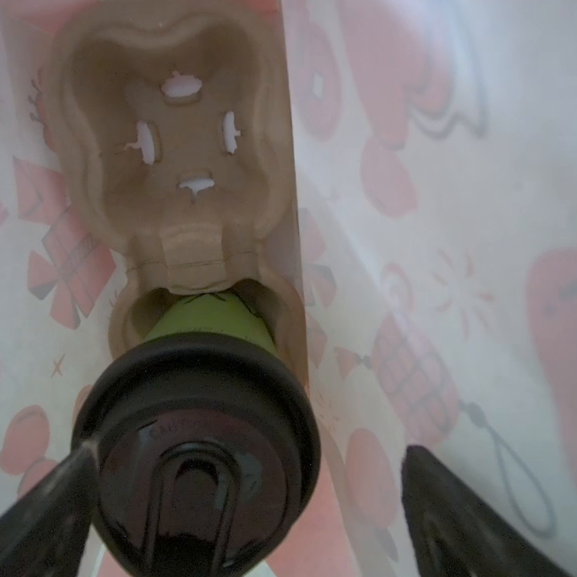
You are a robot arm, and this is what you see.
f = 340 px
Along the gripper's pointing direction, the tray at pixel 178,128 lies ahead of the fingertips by 124 mm.
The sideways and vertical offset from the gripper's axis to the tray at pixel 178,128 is 38 mm to the left and 72 mm up.
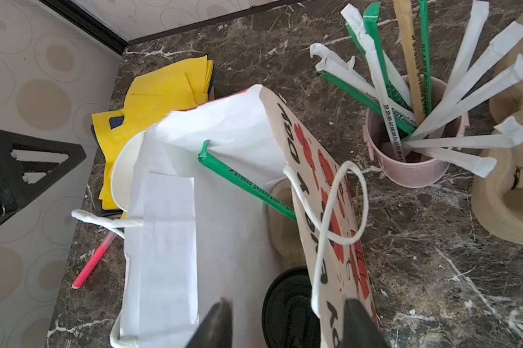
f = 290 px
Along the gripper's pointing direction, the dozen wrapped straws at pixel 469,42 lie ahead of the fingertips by 207 mm.
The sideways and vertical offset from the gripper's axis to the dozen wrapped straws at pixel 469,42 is 159 mm to the right and 55 mm up.
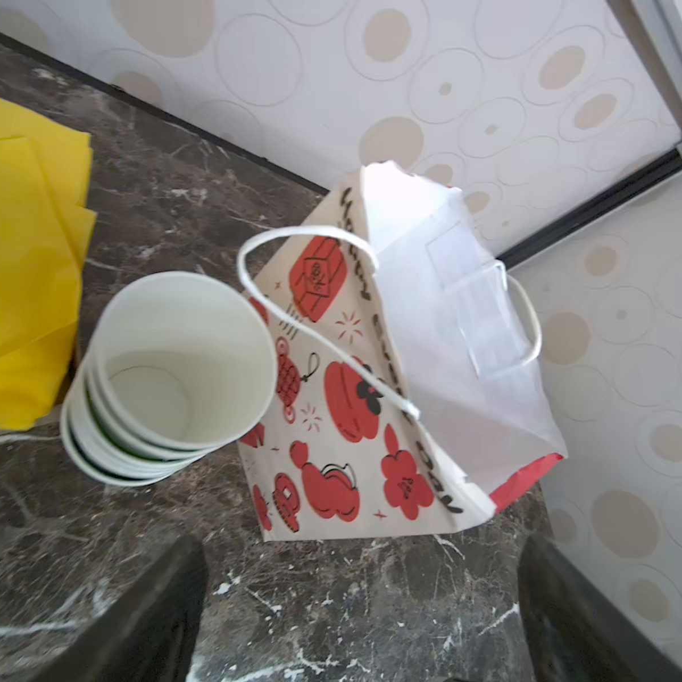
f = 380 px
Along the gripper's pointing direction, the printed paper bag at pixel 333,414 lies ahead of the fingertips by 162 mm.
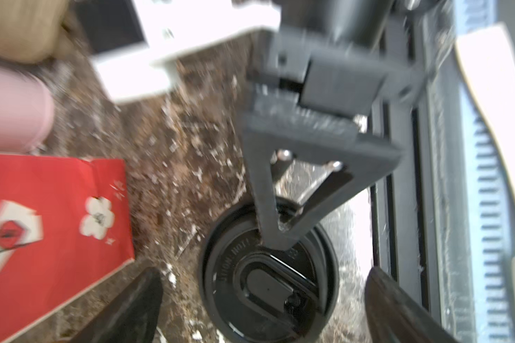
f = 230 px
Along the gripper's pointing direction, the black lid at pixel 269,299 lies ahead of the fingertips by 19 mm.
